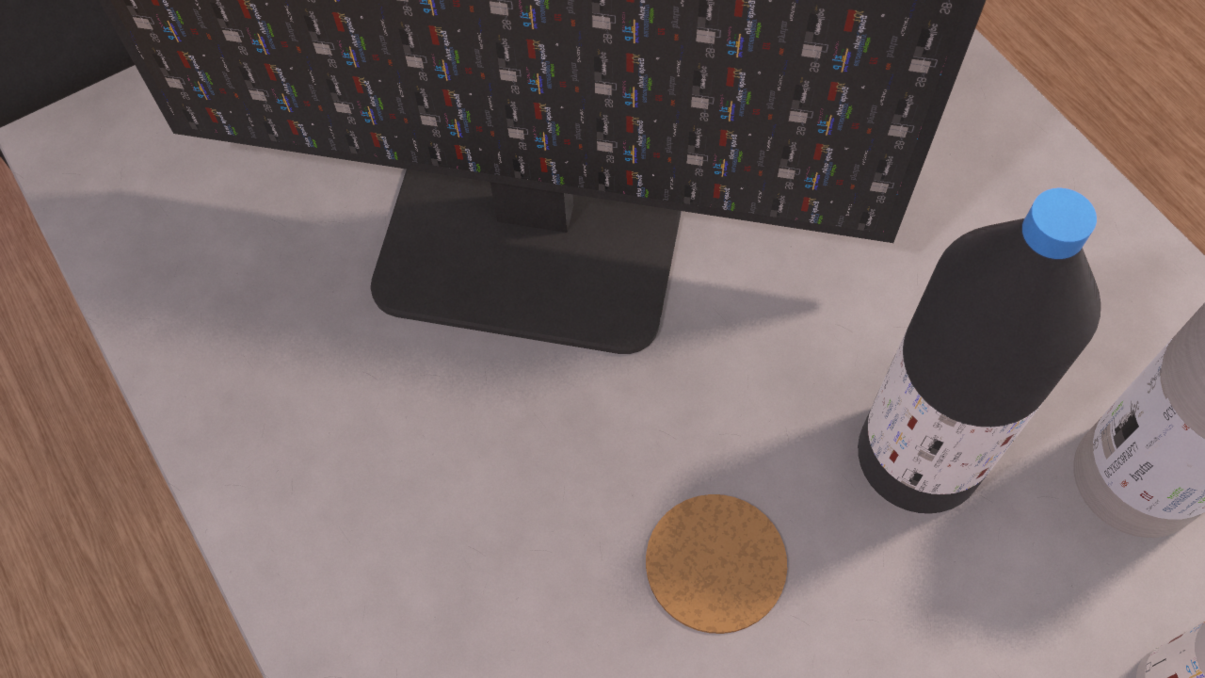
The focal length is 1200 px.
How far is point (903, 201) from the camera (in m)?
0.787
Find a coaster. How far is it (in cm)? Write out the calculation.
Location: (715, 563)
Edge pixels: (646, 564), (786, 564)
Size in pixels = 786 - 646 = 140 px
Real size ≈ 9.4 cm
Distance from the camera = focal length * real size / size in pixels = 1200 * 9.4 / 140 = 80.6 cm
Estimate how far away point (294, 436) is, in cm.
86.1
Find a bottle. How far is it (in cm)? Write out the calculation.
Location: (982, 353)
Edge pixels: (920, 298), (1047, 395)
Size in pixels = sqrt((1047 - 920)^2 + (395 - 298)^2) = 160 px
Real size ≈ 8.6 cm
Distance from the camera = focal length * real size / size in pixels = 1200 * 8.6 / 160 = 64.5 cm
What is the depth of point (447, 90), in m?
0.773
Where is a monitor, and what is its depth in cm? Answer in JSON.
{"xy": [566, 124], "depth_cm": 78.1}
